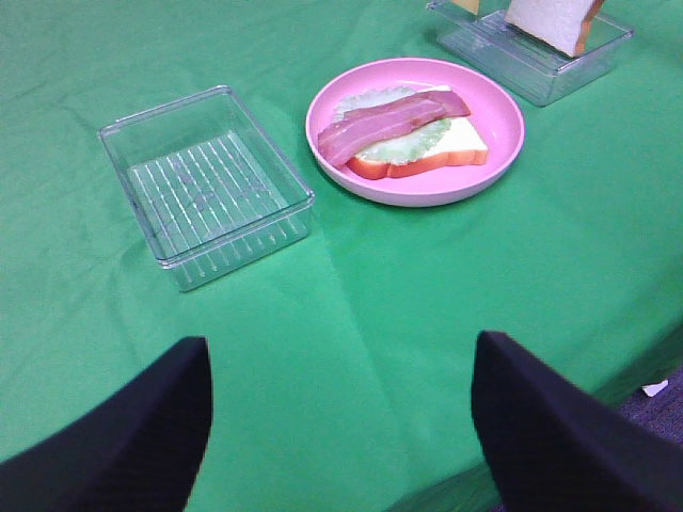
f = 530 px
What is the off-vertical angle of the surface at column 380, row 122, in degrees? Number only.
86
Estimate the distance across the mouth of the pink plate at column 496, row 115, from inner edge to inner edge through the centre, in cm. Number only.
19.1
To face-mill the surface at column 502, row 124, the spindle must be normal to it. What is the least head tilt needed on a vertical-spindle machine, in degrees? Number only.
40
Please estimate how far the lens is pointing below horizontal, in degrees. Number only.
52
